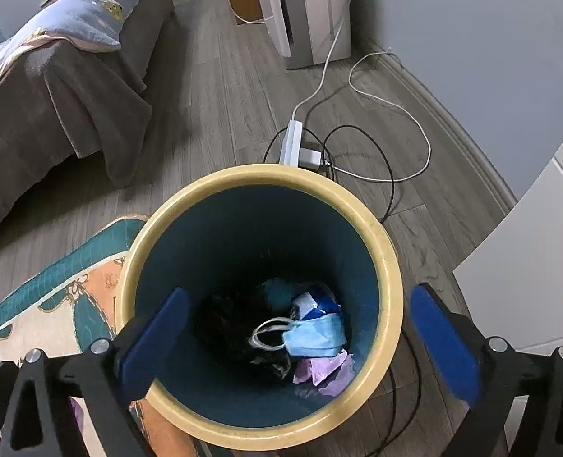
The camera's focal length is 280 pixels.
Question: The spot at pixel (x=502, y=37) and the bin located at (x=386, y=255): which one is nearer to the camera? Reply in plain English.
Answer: The bin located at (x=386, y=255) is nearer the lens.

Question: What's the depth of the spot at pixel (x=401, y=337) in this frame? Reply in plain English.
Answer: Somewhere near 400mm.

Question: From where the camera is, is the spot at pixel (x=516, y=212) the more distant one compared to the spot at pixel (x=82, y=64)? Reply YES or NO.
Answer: NO

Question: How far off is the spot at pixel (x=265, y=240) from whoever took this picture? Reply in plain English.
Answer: Roughly 363mm.

